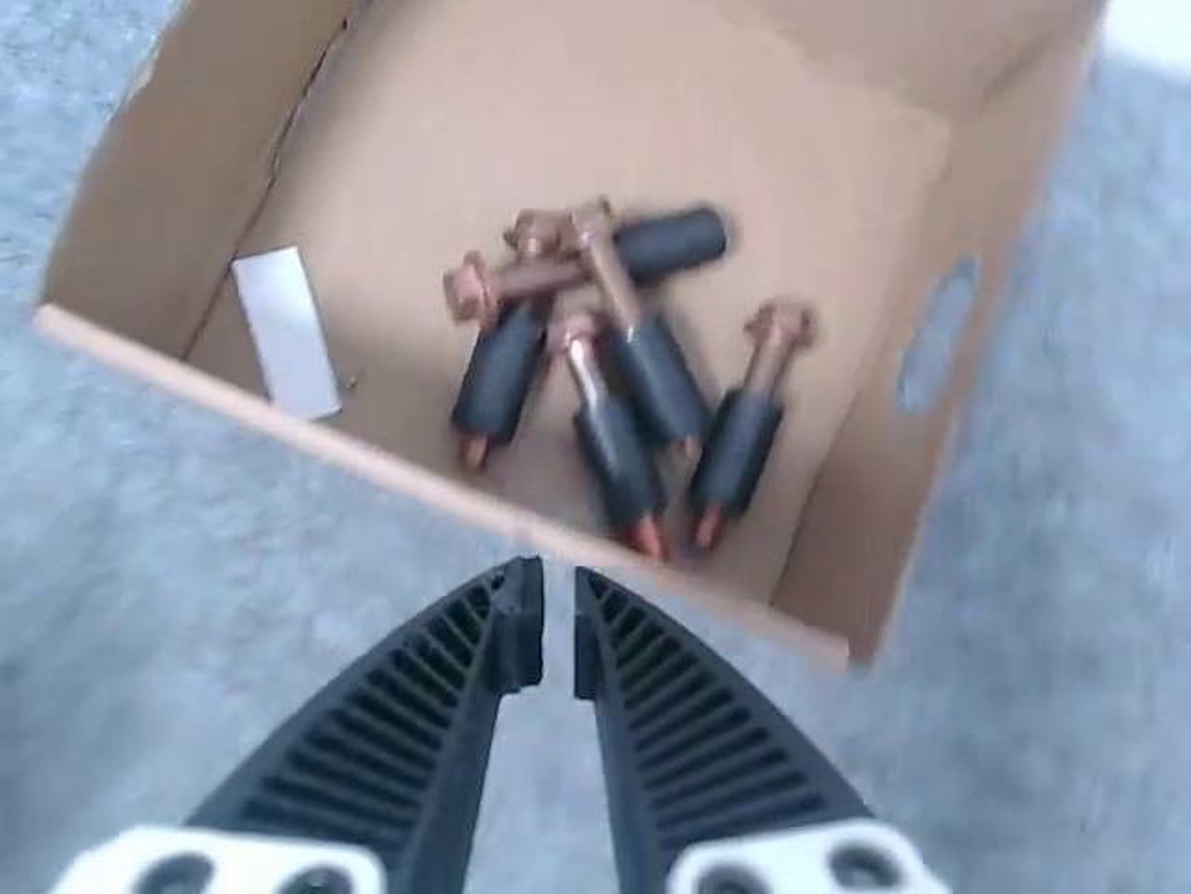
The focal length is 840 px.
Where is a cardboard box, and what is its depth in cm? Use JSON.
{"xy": [869, 138], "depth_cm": 27.0}
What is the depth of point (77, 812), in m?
0.222
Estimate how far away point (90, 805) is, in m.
0.222
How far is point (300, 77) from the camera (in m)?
0.231
